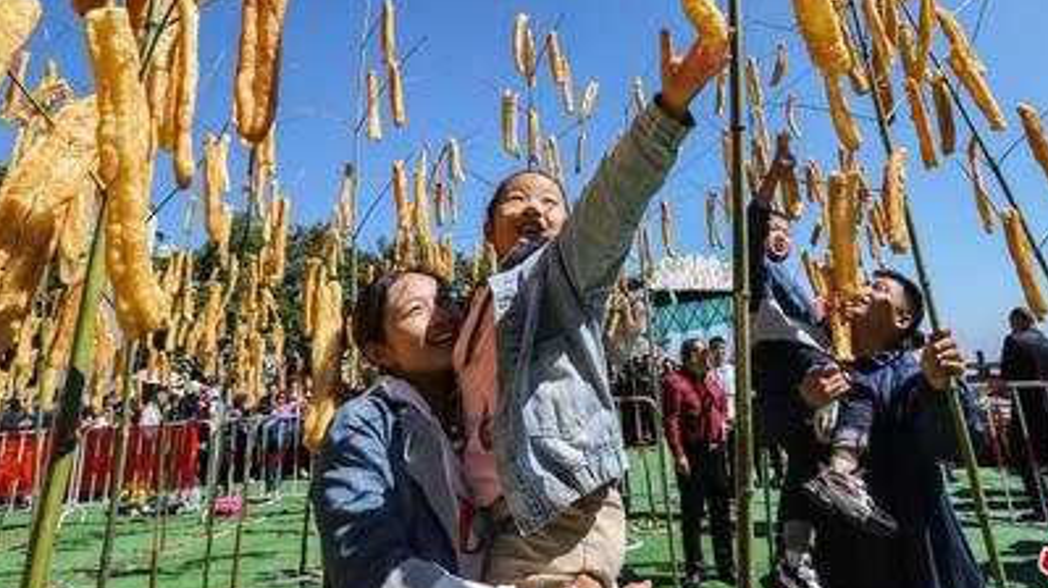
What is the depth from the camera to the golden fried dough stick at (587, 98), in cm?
585.2
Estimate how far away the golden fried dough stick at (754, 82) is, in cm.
452.0
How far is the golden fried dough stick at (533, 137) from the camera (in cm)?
513.1
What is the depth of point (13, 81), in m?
3.558
